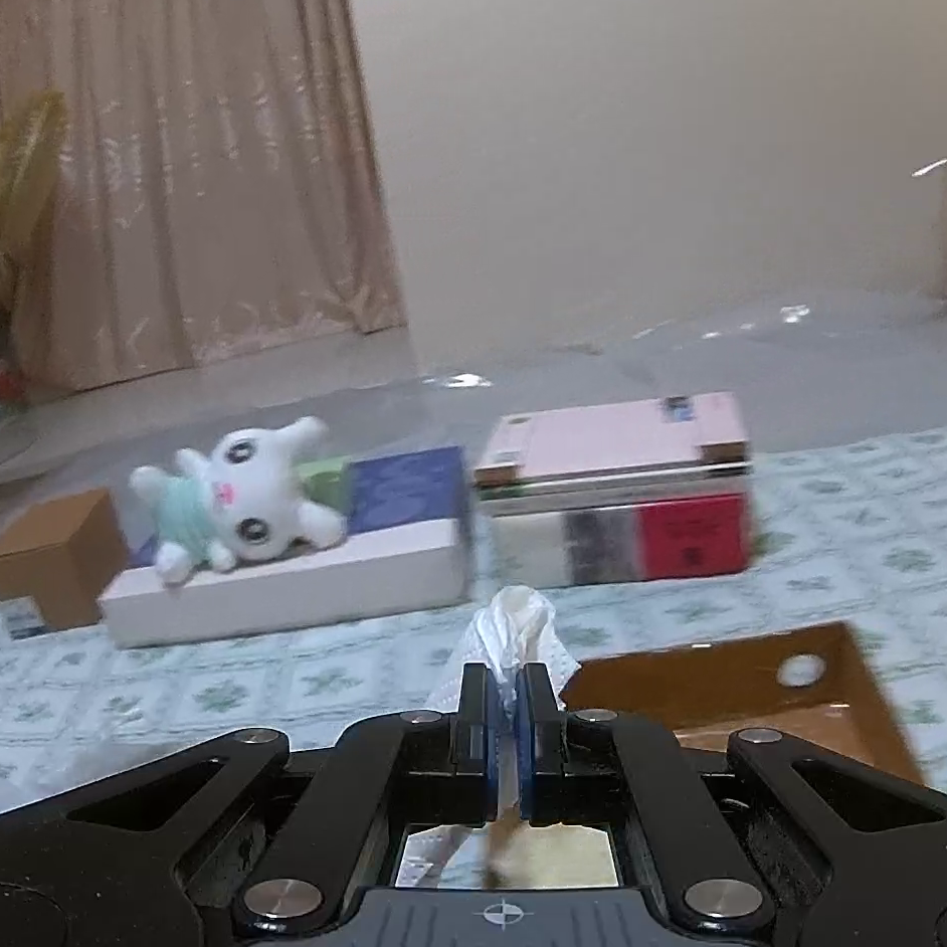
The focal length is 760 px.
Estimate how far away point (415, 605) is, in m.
0.65
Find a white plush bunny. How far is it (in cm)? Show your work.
Location: (232, 507)
Edge pixels: (223, 438), (253, 561)
Size in the image = √((253 - 223)² + (561 - 438)²) = 127 px
True size ≈ 11.5 cm
Depth = focal length · true size / size in the image = 760 · 11.5 / 127 = 68.8 cm
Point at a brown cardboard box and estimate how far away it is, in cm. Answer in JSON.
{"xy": [48, 570], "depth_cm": 69.0}
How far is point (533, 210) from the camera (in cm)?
136.4
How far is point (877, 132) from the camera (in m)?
1.31
